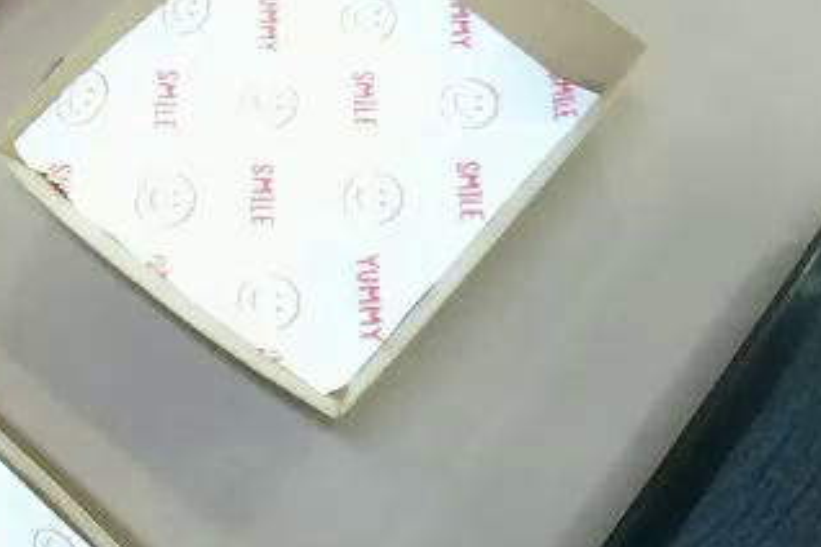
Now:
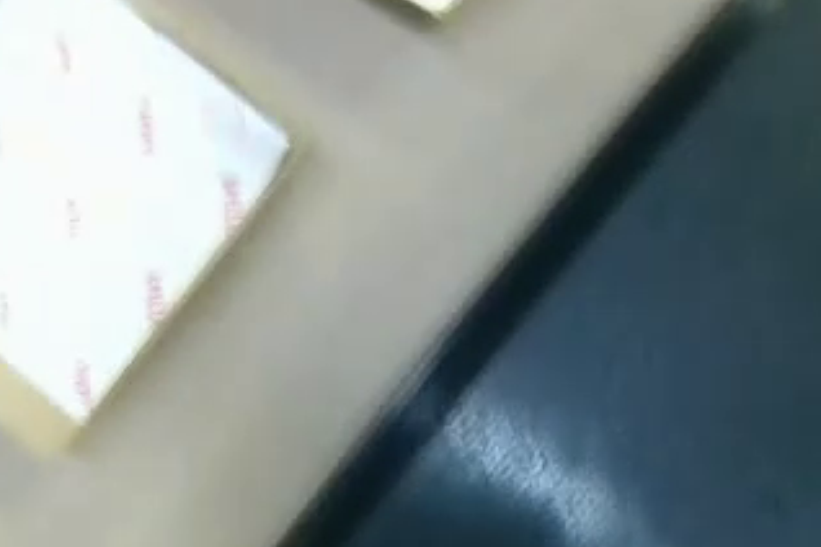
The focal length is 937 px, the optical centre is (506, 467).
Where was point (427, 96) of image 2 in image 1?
[329, 514]
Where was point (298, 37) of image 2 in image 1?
[155, 429]
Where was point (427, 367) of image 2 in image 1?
out of view
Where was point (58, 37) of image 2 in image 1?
out of view
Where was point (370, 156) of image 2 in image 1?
out of view
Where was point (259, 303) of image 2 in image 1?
out of view
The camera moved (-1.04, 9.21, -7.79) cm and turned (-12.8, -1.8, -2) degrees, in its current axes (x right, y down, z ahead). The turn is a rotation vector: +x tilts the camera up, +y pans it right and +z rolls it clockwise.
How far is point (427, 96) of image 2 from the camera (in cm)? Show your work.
Match in image 1: (329, 514)
Lens distortion: too large to triangulate
Estimated depth ≈ 32.7 cm
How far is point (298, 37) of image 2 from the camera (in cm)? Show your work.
Match in image 1: (155, 429)
Lens distortion: too large to triangulate
Estimated depth ≈ 32.0 cm
